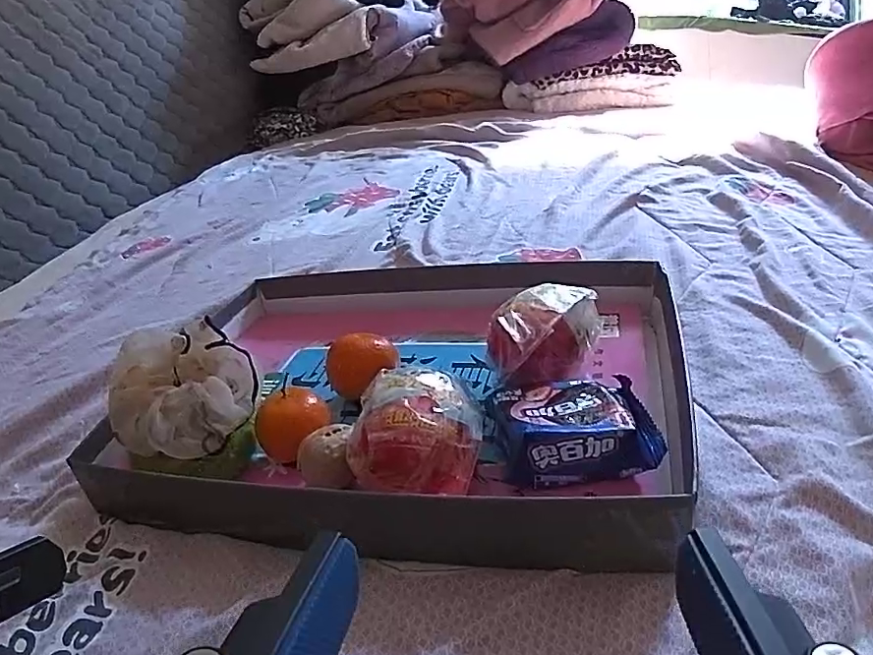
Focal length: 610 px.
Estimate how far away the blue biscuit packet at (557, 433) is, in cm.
25.3
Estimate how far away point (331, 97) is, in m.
1.233
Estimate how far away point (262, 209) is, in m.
0.664
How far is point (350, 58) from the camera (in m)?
1.165
